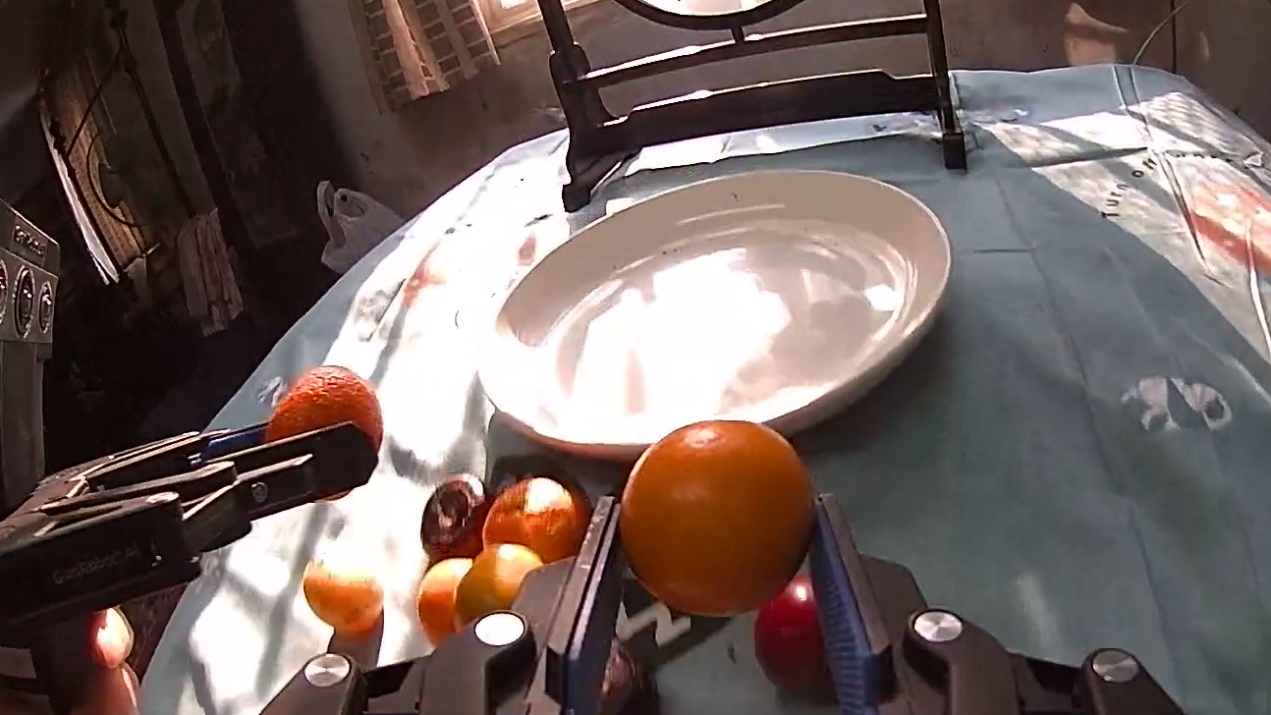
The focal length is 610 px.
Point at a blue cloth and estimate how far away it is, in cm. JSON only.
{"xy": [1180, 427], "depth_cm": 17.9}
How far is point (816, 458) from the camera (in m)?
0.240
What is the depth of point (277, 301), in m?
1.533
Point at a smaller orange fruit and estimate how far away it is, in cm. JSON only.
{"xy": [350, 601], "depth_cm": 20.8}
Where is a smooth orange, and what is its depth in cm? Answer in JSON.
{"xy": [716, 503], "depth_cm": 10.1}
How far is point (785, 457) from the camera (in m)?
0.108
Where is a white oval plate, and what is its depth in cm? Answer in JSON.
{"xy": [765, 300], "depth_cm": 33.1}
